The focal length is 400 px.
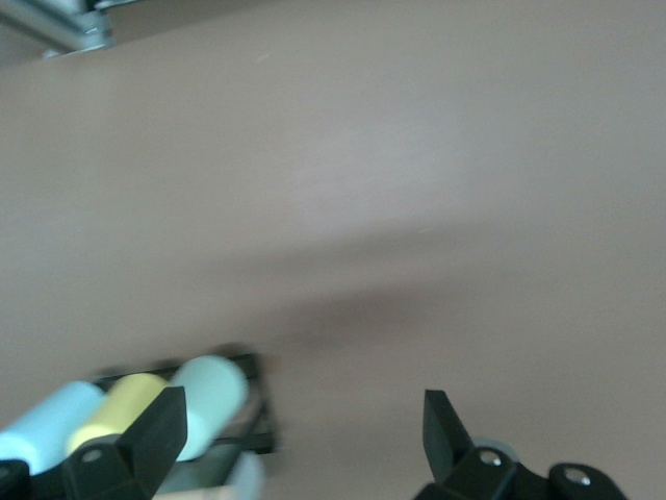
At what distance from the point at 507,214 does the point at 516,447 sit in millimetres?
292

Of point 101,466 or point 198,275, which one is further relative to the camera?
point 198,275

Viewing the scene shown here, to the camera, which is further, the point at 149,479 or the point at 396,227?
the point at 396,227

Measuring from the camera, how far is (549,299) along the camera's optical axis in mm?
474

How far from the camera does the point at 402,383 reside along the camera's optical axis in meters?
0.502

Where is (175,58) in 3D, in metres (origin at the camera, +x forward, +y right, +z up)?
(0.472, -0.189, 0.228)

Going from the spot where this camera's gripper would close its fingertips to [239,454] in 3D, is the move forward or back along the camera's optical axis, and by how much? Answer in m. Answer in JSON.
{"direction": "forward", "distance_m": 0.247}

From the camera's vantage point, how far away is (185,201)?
1.619 feet

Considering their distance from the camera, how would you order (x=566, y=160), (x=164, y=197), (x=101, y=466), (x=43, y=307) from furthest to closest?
(x=43, y=307) → (x=164, y=197) → (x=566, y=160) → (x=101, y=466)

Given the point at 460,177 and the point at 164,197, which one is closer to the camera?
the point at 460,177

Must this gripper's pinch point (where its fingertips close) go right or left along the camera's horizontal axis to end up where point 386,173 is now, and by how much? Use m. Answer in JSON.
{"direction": "right", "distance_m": 0.070}

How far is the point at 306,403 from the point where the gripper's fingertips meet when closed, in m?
0.377

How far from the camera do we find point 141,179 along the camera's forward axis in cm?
49.4

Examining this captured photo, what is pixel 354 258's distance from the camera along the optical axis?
1.595ft

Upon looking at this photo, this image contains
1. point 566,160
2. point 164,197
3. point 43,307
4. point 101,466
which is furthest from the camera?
point 43,307

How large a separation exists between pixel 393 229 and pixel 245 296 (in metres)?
0.201

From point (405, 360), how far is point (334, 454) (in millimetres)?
158

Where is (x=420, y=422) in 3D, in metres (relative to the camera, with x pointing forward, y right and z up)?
(0.506, 0.108, -0.216)

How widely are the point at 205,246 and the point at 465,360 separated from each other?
0.350 meters

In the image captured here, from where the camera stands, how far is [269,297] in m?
0.501

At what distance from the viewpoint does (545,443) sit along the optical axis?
0.497 metres

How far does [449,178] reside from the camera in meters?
0.465

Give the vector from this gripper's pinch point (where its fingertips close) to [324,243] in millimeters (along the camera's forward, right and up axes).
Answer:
(323, -3, 70)

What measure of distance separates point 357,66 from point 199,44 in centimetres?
18.7

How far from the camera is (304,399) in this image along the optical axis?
0.515 m

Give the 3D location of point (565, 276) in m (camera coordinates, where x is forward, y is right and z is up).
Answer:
(0.469, 0.270, -0.029)

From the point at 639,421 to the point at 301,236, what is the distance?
1.532 ft
